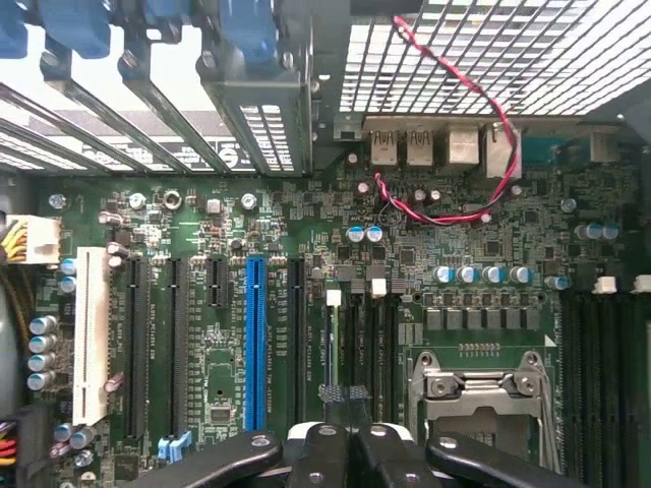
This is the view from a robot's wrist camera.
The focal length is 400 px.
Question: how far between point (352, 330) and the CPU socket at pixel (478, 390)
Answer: ~7.1 cm.

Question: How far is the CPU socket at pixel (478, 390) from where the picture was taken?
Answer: ~20.2 cm.

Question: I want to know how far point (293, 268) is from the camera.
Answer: ~20.2 cm.

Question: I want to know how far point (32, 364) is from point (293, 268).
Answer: ~13.7 cm.

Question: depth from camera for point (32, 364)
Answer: ~19.6 cm.

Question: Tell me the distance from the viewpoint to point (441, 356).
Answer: ~20.9 cm.

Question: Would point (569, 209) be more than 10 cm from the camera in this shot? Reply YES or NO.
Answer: YES.

